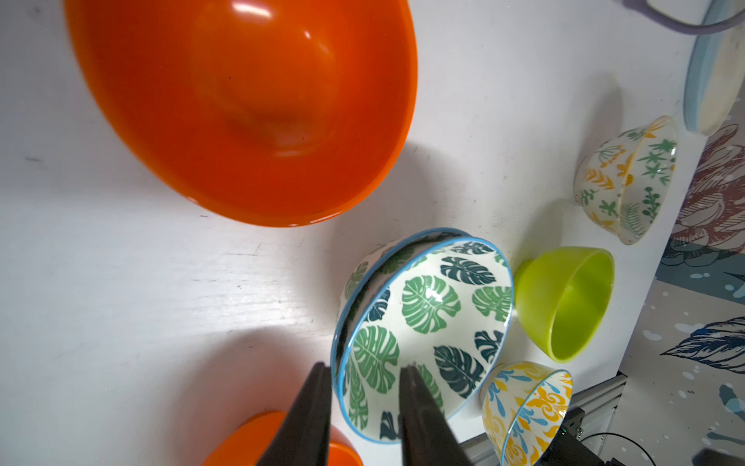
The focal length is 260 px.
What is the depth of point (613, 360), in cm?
52.2
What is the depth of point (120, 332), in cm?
13.4
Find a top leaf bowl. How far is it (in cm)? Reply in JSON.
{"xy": [435, 314], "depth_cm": 20.0}
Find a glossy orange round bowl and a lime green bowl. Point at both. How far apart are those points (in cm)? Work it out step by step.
Glossy orange round bowl: at (257, 98), depth ≈ 12.8 cm
Lime green bowl: at (565, 282), depth ≈ 22.5 cm
Offset in the image plane ≈ 24.7 cm
Depth offset = 22.5 - 12.8 = 9.7 cm
Total distance = √(offset in the image plane² + depth offset²) = √(24.7² + 9.7²) = 26.5 cm
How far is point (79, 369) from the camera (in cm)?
12.9
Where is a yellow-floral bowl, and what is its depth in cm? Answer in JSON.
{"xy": [526, 395], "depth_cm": 25.5}
